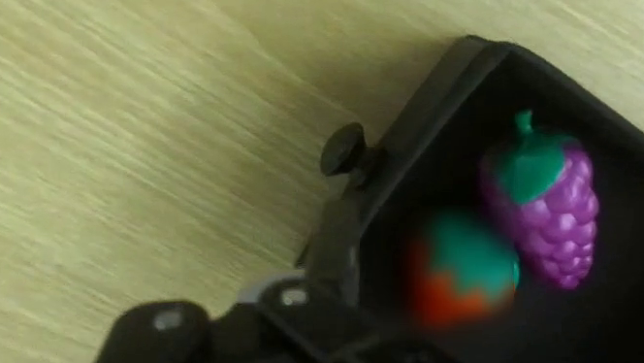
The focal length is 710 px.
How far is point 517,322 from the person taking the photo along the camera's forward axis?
32.4 cm

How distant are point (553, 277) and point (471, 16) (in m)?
0.114

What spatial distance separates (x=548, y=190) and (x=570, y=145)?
2.0 centimetres

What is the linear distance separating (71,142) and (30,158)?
0.058ft

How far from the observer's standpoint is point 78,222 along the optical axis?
0.320m

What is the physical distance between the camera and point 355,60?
30.0 cm

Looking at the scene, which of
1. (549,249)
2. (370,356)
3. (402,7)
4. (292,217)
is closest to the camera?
(370,356)

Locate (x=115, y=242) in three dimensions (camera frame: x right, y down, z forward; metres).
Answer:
(-0.086, 0.025, 0.321)

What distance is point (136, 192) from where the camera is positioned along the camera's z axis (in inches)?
12.45

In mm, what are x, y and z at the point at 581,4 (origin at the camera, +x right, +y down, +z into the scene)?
(111, -76, 291)

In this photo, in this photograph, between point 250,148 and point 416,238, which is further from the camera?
point 250,148

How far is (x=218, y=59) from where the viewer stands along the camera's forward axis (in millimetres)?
302

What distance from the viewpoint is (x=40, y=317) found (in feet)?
1.081

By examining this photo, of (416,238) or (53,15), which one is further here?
(53,15)

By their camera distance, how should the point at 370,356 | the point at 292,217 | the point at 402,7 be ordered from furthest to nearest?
the point at 292,217, the point at 402,7, the point at 370,356

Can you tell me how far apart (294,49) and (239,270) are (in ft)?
0.327

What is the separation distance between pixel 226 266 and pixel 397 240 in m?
0.076

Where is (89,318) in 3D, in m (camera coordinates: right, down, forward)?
(-0.099, 0.059, 0.329)

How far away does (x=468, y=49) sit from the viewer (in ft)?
0.842

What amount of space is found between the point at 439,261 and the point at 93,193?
15.0 centimetres

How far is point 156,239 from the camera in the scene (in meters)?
0.321

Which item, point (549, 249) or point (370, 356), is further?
point (549, 249)

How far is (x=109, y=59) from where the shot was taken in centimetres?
30.3
